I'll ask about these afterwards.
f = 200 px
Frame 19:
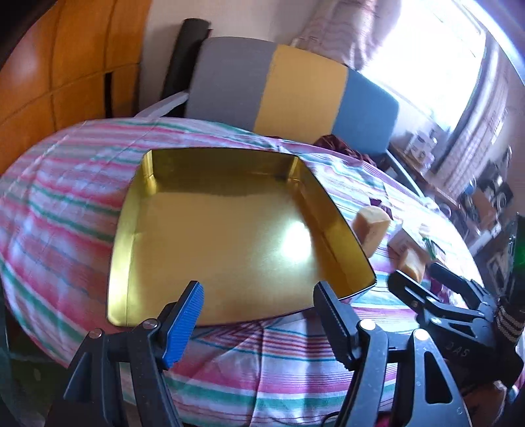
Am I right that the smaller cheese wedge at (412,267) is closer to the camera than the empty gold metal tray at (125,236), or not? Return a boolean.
False
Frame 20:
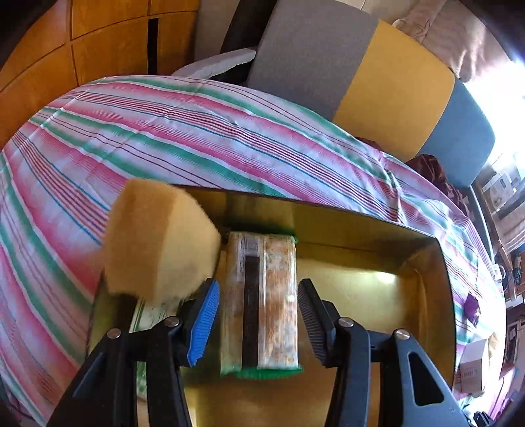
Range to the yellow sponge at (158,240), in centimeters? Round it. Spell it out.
Seven centimetres
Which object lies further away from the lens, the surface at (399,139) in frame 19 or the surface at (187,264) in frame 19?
The surface at (399,139) in frame 19
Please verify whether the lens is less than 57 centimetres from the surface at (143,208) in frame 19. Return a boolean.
True
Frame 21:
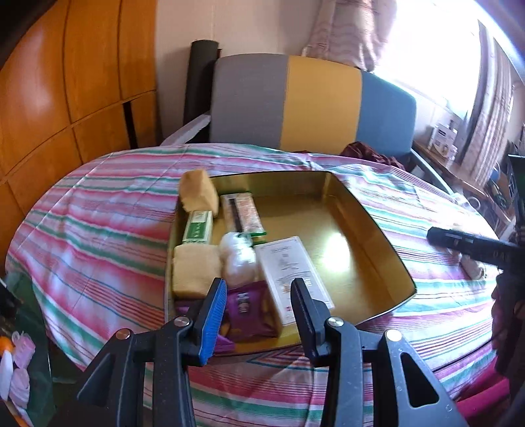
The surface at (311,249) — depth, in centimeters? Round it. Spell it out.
Twenty-nine centimetres
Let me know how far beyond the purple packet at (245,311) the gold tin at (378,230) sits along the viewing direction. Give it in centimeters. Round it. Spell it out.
Seven centimetres
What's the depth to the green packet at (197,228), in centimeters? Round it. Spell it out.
Twenty-seven centimetres
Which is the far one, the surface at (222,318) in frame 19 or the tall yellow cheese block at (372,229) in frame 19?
The tall yellow cheese block at (372,229) in frame 19
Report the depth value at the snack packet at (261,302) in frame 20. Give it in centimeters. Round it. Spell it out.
Twelve centimetres
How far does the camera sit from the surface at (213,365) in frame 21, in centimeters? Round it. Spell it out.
Seventeen centimetres
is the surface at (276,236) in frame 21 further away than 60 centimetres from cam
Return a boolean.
False
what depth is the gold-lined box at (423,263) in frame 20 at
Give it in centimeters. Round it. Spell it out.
Sixteen centimetres
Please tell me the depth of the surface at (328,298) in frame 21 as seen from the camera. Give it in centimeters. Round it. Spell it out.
Eighteen centimetres
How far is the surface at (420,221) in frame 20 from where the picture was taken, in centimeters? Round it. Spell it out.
Twenty-three centimetres
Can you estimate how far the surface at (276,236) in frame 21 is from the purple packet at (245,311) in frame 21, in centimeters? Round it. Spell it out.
Fifteen centimetres
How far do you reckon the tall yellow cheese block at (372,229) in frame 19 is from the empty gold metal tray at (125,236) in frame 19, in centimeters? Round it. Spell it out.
Thirty-two centimetres
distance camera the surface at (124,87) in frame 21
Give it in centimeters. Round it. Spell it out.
Seventy-two centimetres
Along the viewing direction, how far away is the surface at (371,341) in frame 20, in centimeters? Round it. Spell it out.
Seven centimetres
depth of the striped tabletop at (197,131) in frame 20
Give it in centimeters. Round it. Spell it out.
Twenty-two centimetres
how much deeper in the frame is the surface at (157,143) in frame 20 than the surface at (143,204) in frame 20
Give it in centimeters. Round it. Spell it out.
Thirteen centimetres
